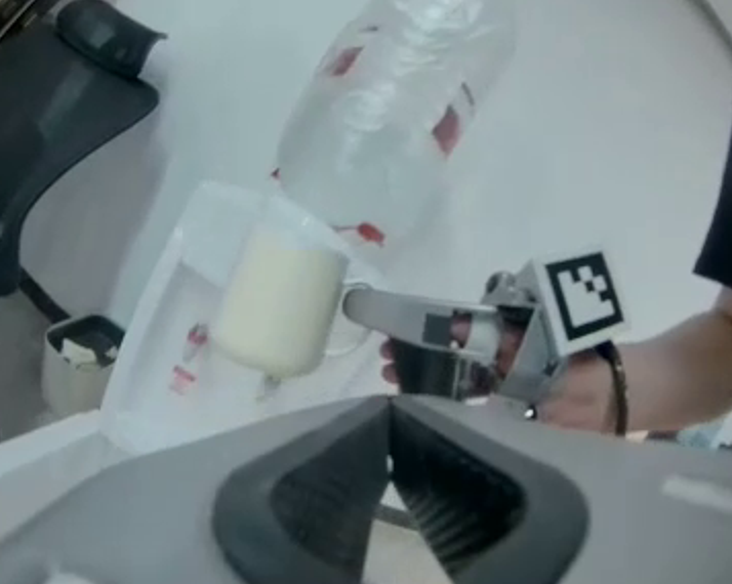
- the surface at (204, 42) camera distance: 653 millimeters
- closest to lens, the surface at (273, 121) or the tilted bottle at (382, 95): the tilted bottle at (382, 95)
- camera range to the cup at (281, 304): 192 millimeters
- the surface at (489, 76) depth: 399 millimeters
